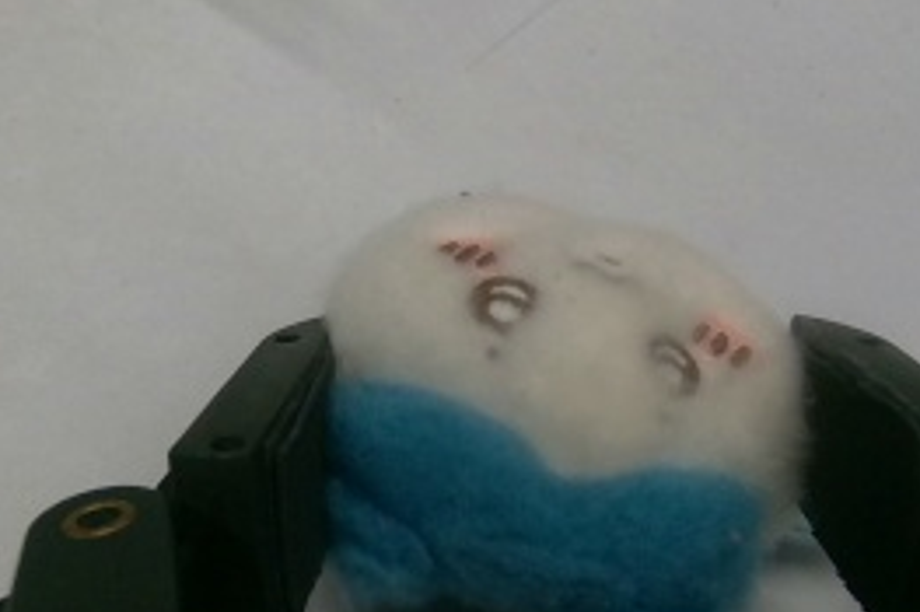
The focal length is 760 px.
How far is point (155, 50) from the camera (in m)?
0.157
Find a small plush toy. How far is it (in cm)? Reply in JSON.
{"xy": [564, 393], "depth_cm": 7.8}
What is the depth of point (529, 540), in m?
0.073
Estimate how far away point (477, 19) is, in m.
0.180
